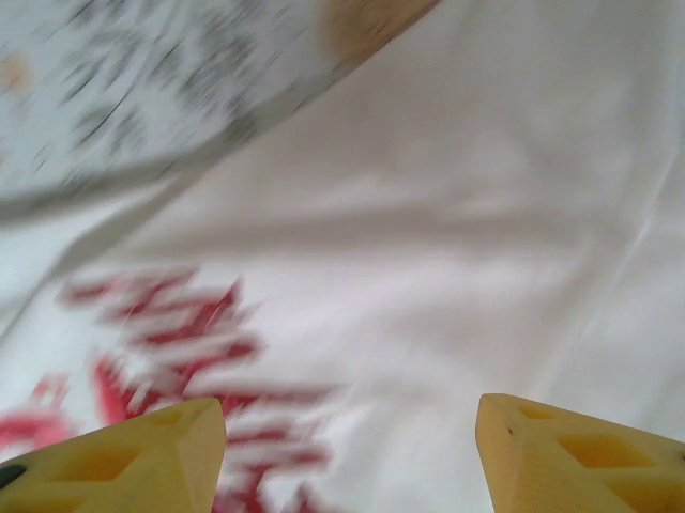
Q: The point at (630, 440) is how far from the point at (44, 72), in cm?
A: Approx. 22.9 centimeters
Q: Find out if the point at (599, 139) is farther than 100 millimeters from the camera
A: Yes
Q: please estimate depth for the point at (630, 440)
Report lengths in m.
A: Approx. 0.068 meters
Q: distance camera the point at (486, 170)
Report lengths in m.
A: Approx. 0.136 meters
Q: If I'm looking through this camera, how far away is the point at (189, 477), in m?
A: Approx. 0.075 meters
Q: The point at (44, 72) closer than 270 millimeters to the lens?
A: Yes
